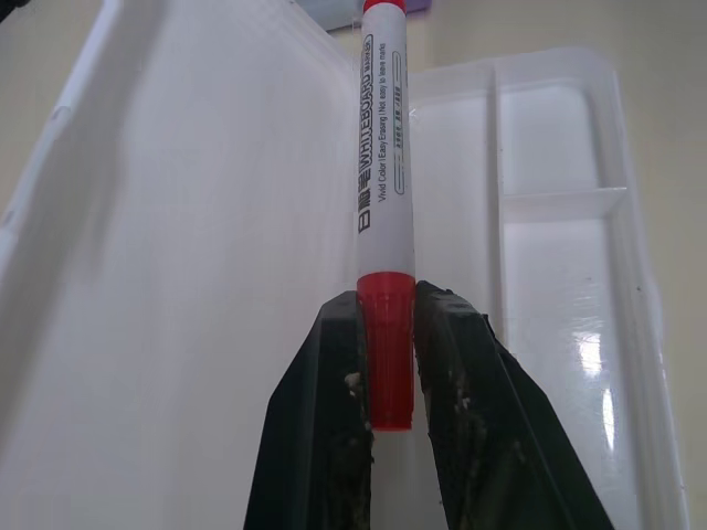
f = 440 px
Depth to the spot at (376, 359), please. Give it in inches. 3.7 inches
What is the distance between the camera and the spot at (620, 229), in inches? 5.4 inches
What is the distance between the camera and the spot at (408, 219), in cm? 10.7 centimeters
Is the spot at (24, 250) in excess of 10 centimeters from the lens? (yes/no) no
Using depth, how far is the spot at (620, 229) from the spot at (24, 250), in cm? 15.7 centimeters
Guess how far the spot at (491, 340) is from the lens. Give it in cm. 7.3 centimeters
